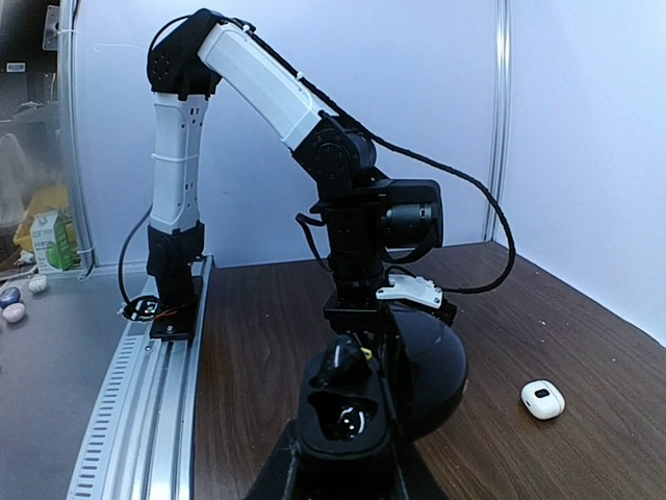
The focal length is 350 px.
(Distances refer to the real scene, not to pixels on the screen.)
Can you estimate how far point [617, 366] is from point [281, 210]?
~695 millimeters.
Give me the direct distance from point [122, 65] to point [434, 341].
~767 millimeters.
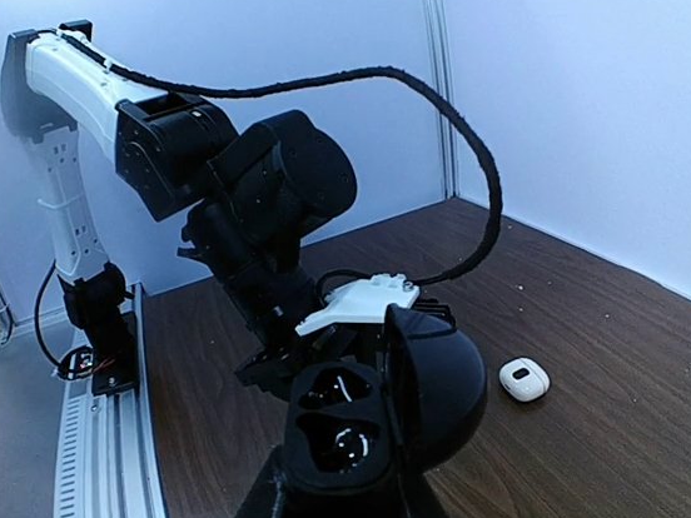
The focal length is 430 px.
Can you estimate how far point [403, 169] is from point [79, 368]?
~748 millimeters.
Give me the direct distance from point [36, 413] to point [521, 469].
~585 millimeters.
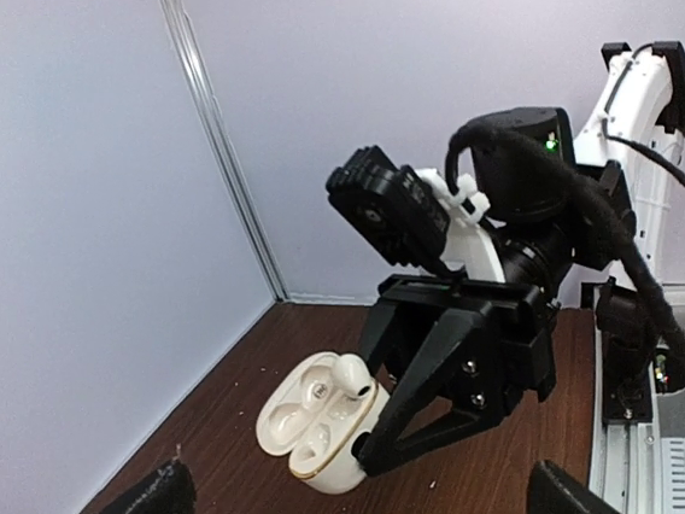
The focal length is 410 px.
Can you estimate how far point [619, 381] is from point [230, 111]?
~877 millimeters.
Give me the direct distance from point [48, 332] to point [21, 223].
~182 millimeters.
